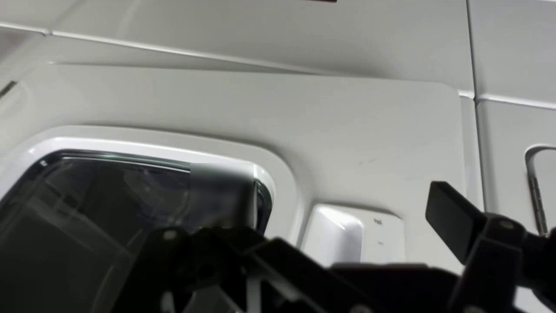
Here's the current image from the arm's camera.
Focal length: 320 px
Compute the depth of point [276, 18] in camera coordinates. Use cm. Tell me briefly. Somewhere near 55.2 cm.
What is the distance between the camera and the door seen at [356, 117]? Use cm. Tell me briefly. Depth: 40.0 cm.
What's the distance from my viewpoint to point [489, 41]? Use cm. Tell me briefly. Looks like 47.4 cm.
